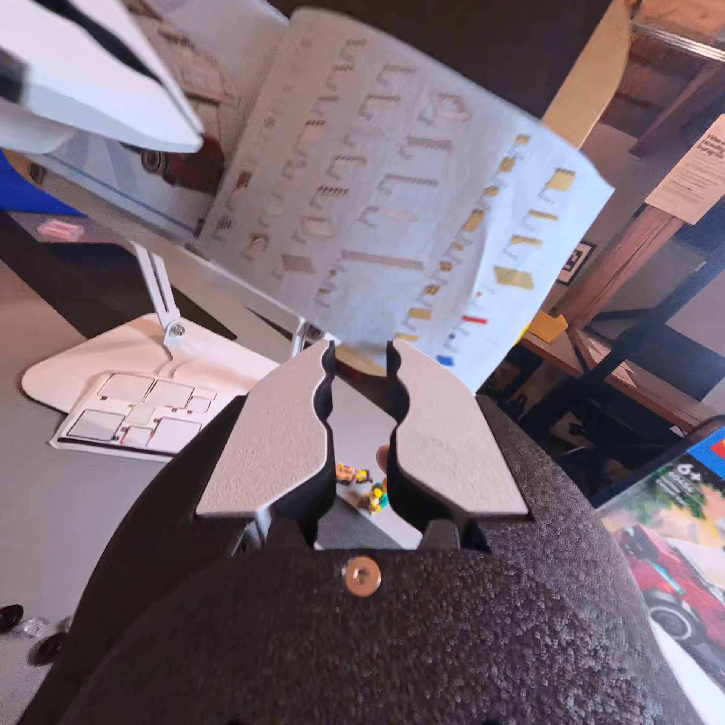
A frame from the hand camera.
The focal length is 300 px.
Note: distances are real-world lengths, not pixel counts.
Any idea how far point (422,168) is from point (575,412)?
approx. 196 cm

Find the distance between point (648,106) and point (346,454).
approx. 688 cm

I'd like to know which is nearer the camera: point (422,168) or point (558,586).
point (558,586)

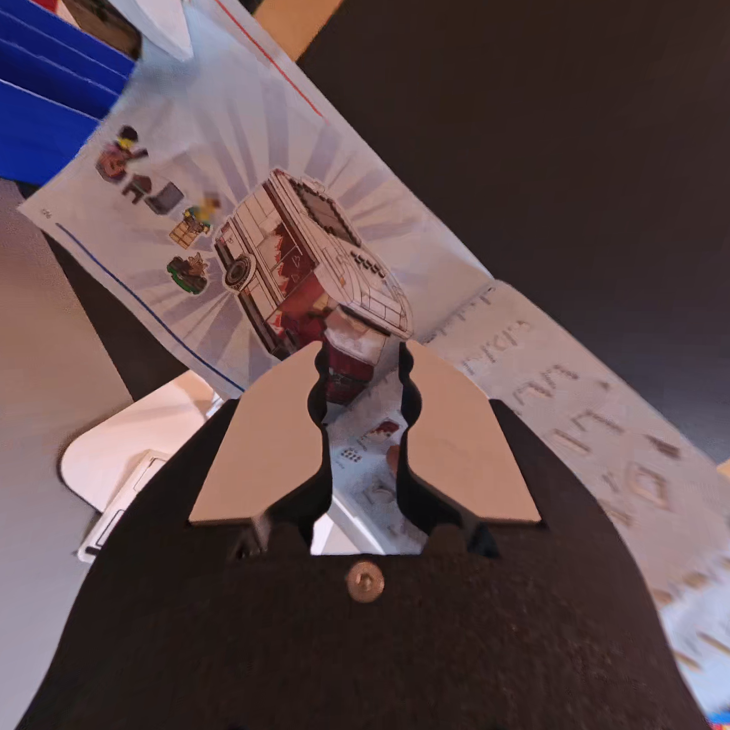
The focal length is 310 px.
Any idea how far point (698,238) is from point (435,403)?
approx. 15 cm

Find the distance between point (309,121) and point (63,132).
approx. 34 cm

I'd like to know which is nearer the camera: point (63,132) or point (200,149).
point (200,149)

